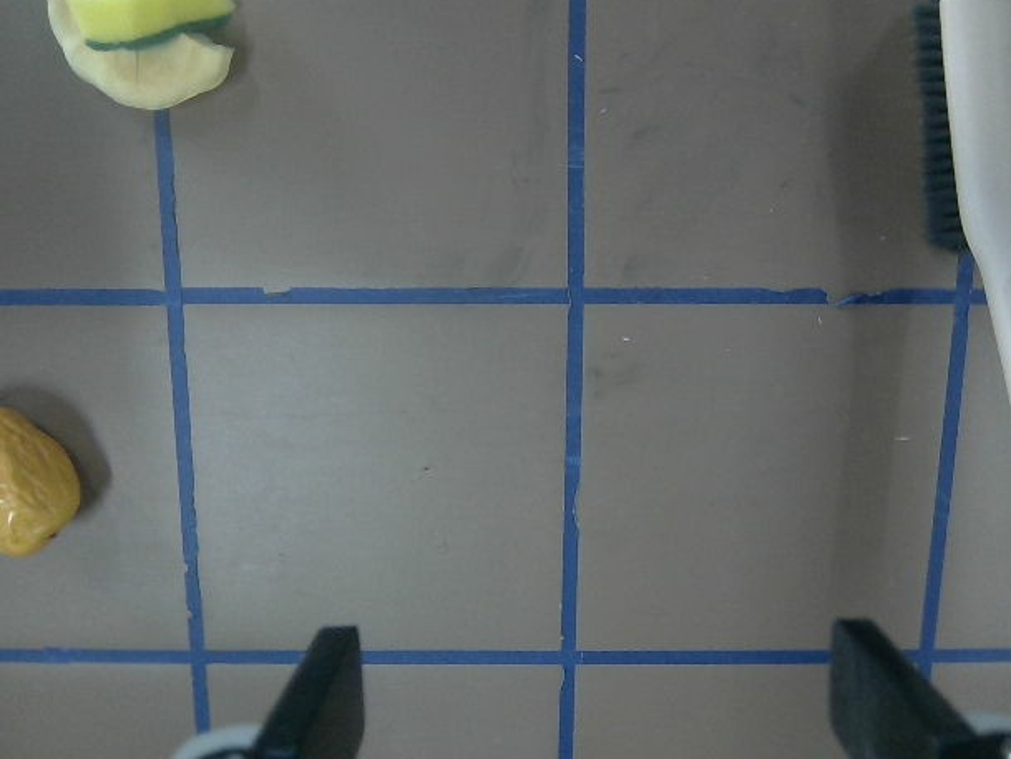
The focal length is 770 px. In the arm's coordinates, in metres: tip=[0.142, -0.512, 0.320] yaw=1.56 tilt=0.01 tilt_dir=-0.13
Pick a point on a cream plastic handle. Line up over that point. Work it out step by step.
Cream plastic handle: at (980, 7)
Going straight down, the gripper lands at: (556, 398)
Error right in the image: about 0.220 m
Error up in the image: about 0.210 m
Image right, in the arm's axes = (cos(yaw), sin(yaw)) = (cos(1.56), sin(1.56)) = (0.011, 1.000)
Image up, in the arm's axes = (-sin(yaw), cos(yaw)) = (-1.000, 0.011)
Move = error right * image right + error up * image up = 0.220 * (0.011, 1.000) + 0.210 * (-1.000, 0.011) = (-0.208, 0.222) m
Target = tip + move = (0.142, -0.512) + (-0.208, 0.222) = (-0.066, -0.290) m
Length of the move = sqrt((-0.208)^2 + 0.222^2) = 0.304 m
Lined up to begin with (within 0.02 m)? 0.304 >= 0.02, so no
